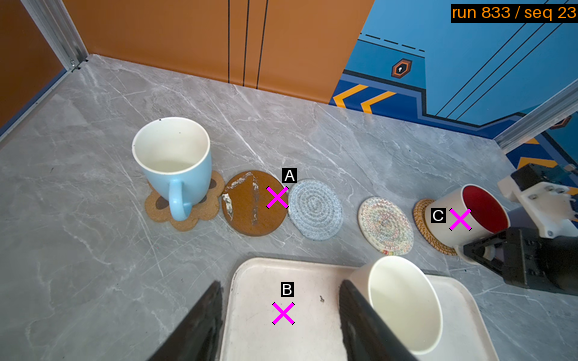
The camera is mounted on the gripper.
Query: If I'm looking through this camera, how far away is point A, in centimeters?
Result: roughly 34.7 cm
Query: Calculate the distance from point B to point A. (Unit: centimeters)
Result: roughly 15.8 cm
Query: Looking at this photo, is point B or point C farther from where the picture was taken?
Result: point C
